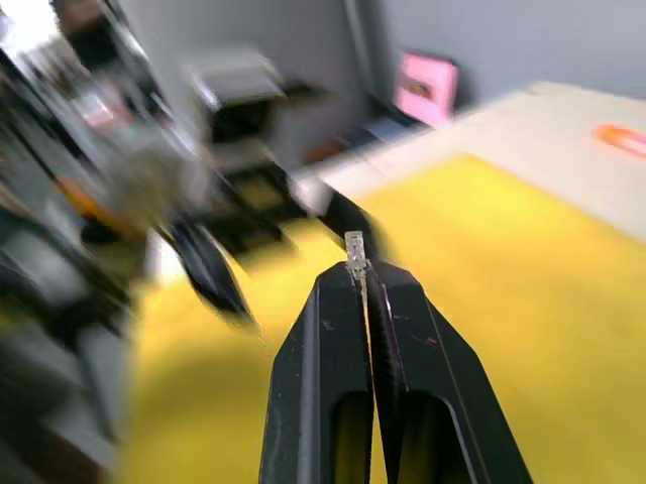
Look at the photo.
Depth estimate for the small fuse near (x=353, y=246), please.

10.2 cm.

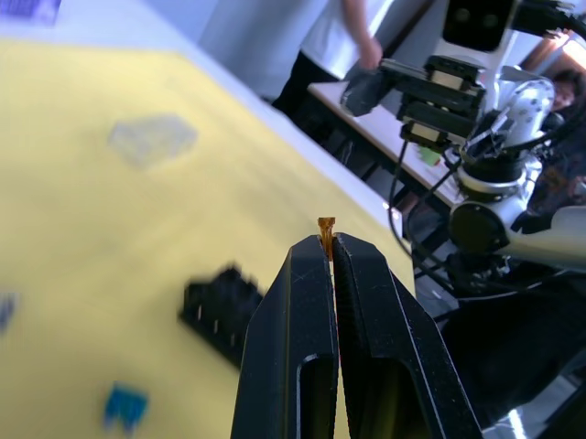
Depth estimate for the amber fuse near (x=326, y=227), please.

10.4 cm.

